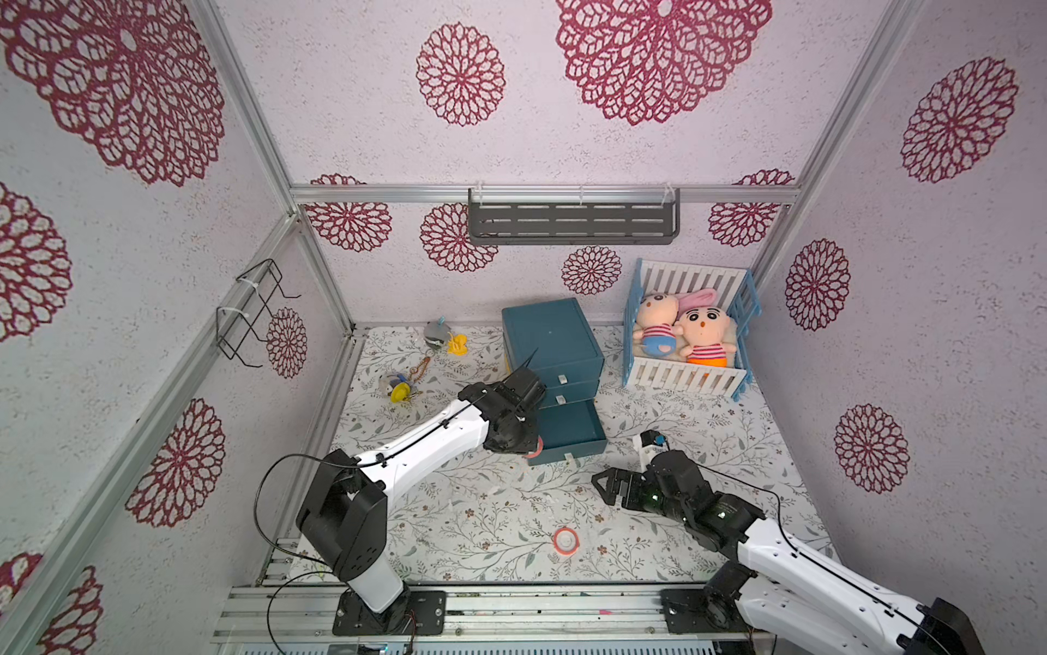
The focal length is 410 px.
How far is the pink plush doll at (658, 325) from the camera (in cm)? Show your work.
Edge pixels: (658, 294), (658, 356)
Real span ≈ 16.9 cm
Span in the image = 356 − 294 = 62 px
Depth = focal length × real span / span in the image = 410 × 16.9 / 62 = 111.8 cm
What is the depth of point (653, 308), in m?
1.077
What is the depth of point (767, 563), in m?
0.532
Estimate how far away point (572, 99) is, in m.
0.819
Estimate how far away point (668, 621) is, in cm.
74.5
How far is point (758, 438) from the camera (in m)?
0.997
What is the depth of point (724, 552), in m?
0.586
